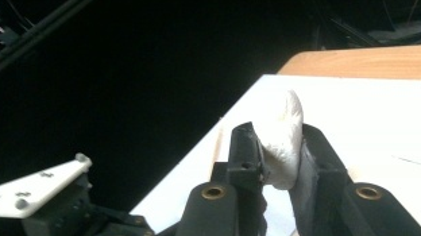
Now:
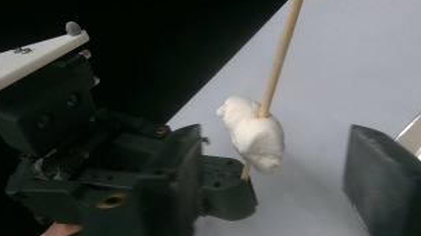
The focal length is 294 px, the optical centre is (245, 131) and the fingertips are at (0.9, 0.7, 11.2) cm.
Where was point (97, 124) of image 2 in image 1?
[91, 219]
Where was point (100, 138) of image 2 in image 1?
[94, 228]
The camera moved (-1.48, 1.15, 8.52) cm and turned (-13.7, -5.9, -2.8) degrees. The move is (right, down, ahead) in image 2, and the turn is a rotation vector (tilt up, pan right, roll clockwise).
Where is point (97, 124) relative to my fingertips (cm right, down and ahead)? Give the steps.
Same point in image 1: (91, 219)
Lens distortion: small
With the camera's turn undone = (91, 219) rotated by (13.7, 5.9, 2.8) degrees = (131, 138)
Shift in x = 131 − 97 = 34 px
Pixels from centre = 131 − 245 = -114 px
Depth = (focal length × move right − pixels from centre × move ahead) ÷ shift = (294 × (-1.48) − (-114) × 8.52) ÷ 34 = (-435.12 − (-971.28)) ÷ 34 = 536.16 ÷ 34 = 15.8 cm
Right of the camera = (x − centre x) × depth ÷ focal length = (97 − 245) × 15.8 ÷ 294 = -8.0 cm
Down from the camera = (y − centre y) × depth ÷ focal length = (124 − 131) × 15.8 ÷ 294 = -0.4 cm
From the fingertips = (right, down, depth) − fingertips = (-8.0, -0.4, 15.8) − (0.9, 0.7, 11.2) = (-8.9, -1.1, 4.6) cm
If I closed now, would that point be between the fingertips? no
